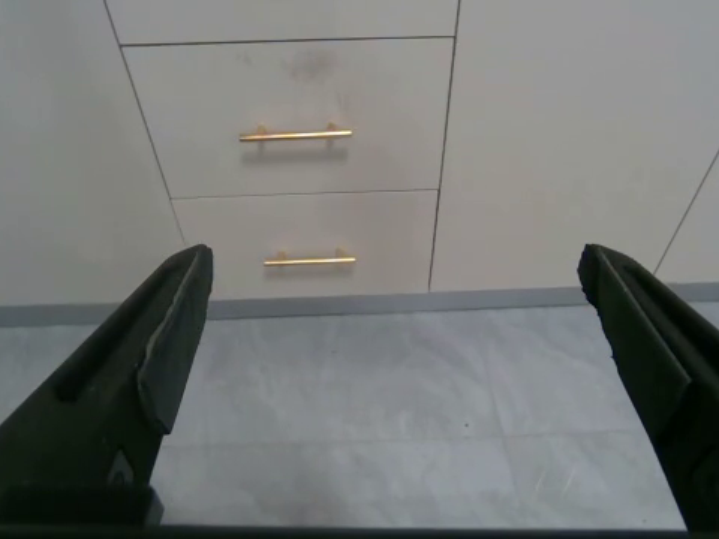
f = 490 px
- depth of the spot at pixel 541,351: 930 millimetres
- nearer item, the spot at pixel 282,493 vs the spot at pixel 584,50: the spot at pixel 584,50
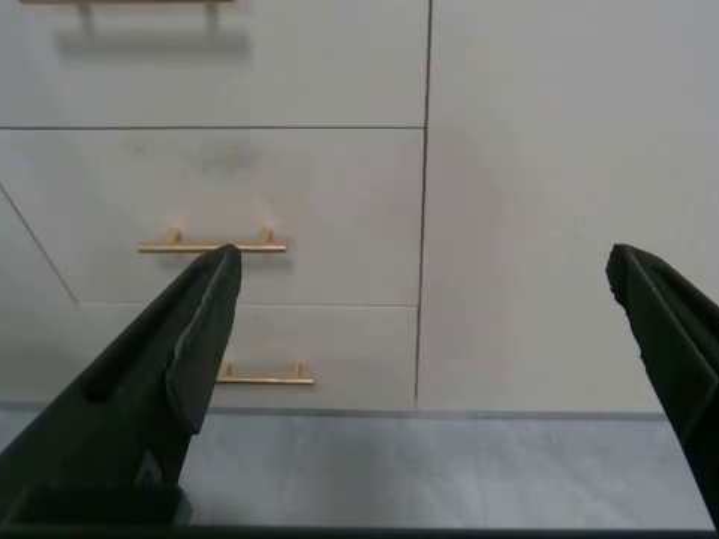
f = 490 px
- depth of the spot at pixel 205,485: 789 millimetres
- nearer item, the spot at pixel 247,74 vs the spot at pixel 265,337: the spot at pixel 247,74
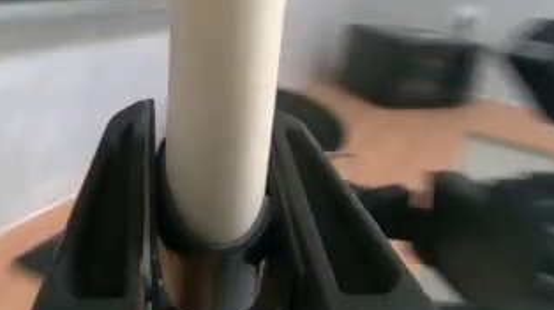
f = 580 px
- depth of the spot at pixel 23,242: 869 millimetres
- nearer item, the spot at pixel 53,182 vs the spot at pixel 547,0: the spot at pixel 53,182
